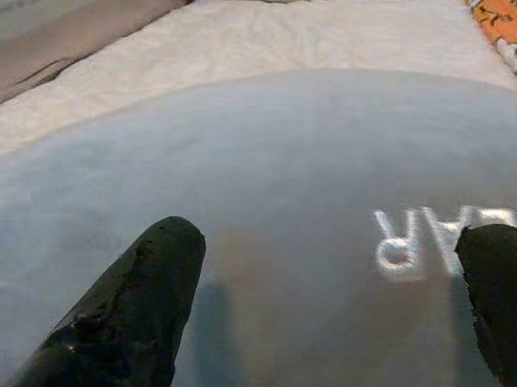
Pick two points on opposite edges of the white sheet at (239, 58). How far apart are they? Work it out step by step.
Actual size ≈ 77.5 cm
Opposite edges: (48, 82), (479, 29)
Size in pixels = sqrt((479 - 48)^2 + (82 - 29)^2) = 434 px
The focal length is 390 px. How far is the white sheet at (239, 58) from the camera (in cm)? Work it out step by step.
Depth = focal length * actual size / size in pixels = 390 * 77.5 / 434 = 69.6 cm
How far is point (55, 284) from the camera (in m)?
0.124
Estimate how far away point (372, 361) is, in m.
0.107
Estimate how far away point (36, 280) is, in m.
0.124
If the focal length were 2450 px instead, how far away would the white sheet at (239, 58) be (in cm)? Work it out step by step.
Depth = focal length * actual size / size in pixels = 2450 * 77.5 / 434 = 437.5 cm
